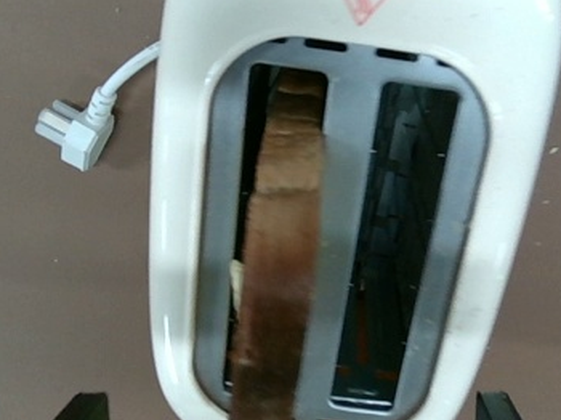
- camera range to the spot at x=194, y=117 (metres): 0.197
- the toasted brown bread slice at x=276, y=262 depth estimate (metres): 0.163
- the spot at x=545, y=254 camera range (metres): 0.381
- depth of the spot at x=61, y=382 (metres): 0.465
